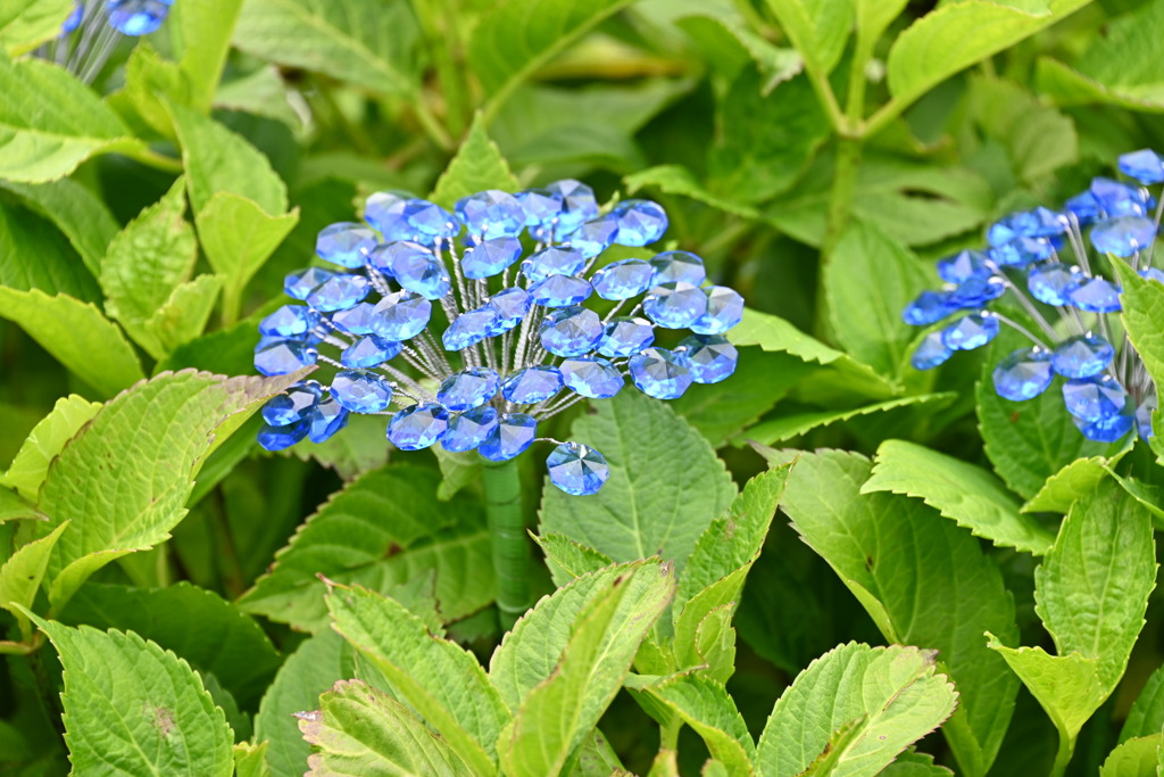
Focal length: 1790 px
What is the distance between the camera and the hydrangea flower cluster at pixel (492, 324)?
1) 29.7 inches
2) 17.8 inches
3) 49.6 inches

2

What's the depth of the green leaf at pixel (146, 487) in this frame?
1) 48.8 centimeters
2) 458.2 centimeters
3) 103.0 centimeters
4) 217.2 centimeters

1

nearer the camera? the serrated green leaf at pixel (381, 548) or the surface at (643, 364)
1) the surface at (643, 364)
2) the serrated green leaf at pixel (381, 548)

1

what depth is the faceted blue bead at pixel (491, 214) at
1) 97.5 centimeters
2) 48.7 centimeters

2

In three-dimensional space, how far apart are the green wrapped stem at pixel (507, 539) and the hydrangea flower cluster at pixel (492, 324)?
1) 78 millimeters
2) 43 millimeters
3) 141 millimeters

1

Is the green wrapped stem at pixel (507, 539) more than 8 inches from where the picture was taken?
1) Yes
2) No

1

